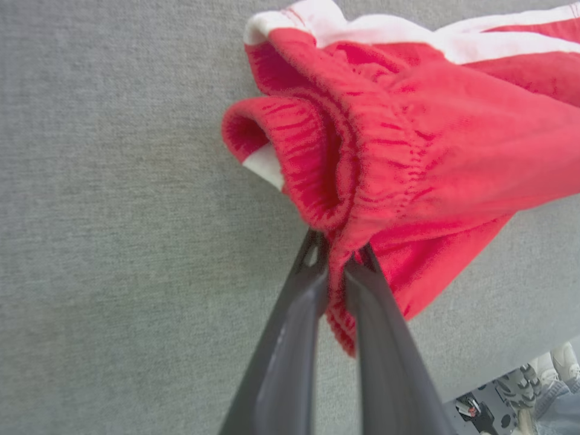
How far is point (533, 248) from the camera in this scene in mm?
197

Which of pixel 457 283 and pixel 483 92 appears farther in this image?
pixel 457 283

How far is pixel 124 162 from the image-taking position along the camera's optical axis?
0.419 ft

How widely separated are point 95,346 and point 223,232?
7.2 cm

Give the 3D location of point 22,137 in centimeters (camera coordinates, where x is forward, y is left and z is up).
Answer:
(11.9, 10.2, 3.1)

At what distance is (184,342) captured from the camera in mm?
144

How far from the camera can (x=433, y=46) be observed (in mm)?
141

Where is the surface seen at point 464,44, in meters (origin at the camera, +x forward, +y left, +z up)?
(0.157, -0.102, 0.102)

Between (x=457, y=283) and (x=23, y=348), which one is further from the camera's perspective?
(x=457, y=283)

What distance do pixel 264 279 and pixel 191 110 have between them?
3.32 inches

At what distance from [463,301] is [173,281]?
17.7 cm

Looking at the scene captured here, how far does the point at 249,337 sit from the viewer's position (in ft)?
0.497

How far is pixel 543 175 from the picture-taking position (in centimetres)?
12.8

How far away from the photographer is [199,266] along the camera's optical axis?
140 millimetres

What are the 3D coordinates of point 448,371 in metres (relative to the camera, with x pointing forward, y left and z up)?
(0.196, -0.111, -0.108)

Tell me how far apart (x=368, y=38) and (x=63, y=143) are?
5.40 inches

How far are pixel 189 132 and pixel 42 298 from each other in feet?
0.293

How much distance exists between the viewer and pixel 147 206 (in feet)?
0.431

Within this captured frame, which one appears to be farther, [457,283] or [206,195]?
[457,283]

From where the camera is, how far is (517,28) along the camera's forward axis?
0.556 feet

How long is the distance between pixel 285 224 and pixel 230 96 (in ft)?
0.211
